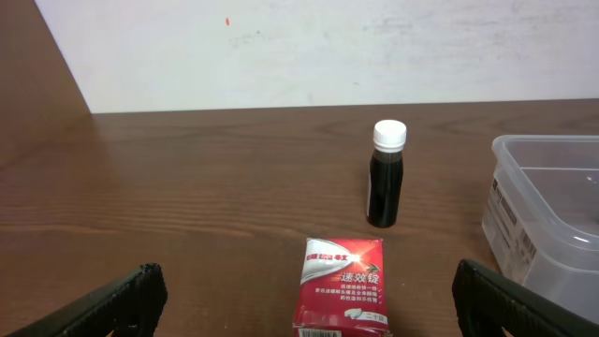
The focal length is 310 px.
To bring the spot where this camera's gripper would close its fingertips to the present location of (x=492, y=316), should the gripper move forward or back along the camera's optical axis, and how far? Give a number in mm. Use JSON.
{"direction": "back", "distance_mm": 20}

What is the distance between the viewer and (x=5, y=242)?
35.7 cm

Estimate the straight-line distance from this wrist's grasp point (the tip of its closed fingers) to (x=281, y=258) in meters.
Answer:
0.22

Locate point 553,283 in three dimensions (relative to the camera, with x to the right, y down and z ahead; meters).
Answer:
(0.172, 0.078, 0.206)

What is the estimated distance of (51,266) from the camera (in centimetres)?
32.1

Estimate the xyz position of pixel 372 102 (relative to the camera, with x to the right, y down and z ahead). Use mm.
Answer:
(137, -130, 594)

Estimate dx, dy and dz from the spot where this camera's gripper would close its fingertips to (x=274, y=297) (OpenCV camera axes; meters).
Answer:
(-0.024, 0.081, 0.177)

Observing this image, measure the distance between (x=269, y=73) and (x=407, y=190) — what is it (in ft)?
1.15

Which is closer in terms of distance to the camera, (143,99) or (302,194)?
(302,194)

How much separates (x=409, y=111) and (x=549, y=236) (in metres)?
0.40

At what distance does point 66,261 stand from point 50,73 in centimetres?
46.0

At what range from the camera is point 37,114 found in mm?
570

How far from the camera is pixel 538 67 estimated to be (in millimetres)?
530

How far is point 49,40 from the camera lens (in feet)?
1.92

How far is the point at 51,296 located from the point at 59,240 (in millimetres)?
86

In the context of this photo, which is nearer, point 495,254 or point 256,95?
point 495,254

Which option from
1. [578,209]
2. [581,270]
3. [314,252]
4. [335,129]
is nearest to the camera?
[581,270]

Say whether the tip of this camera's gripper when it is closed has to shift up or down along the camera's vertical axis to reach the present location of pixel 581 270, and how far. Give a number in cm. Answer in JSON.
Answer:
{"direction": "down", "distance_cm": 3.0}

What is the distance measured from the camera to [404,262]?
0.29 meters

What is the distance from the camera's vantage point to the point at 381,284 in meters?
0.23

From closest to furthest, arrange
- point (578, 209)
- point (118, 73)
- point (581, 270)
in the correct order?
point (581, 270) < point (578, 209) < point (118, 73)

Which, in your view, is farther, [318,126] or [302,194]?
[318,126]

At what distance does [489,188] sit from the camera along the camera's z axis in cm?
37.0

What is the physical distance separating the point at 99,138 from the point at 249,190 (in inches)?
14.56

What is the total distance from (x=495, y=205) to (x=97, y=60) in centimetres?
71.7

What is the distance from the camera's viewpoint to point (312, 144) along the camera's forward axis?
492 mm

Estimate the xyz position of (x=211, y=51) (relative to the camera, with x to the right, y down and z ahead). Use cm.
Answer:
(-16.9, -22.2, 56.9)
